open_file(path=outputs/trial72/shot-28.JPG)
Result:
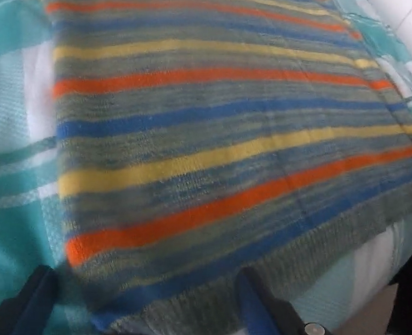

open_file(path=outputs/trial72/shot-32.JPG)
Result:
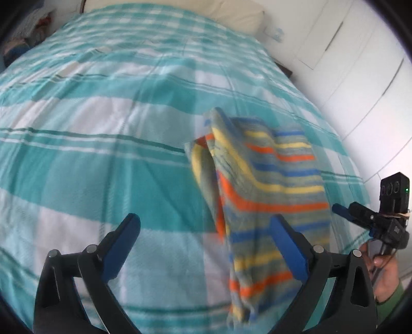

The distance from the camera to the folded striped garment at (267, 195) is 16 centimeters.
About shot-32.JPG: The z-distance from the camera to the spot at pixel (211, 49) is 55 centimeters.
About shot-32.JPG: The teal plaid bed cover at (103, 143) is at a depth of 15 centimeters.
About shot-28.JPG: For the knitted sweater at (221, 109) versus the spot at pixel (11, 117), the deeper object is the knitted sweater at (221, 109).
